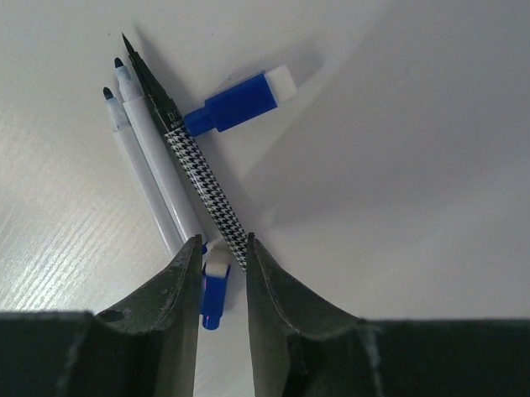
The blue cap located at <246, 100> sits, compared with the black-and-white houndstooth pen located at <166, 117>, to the right in the photo.
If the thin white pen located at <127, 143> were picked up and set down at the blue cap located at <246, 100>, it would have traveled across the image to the right.
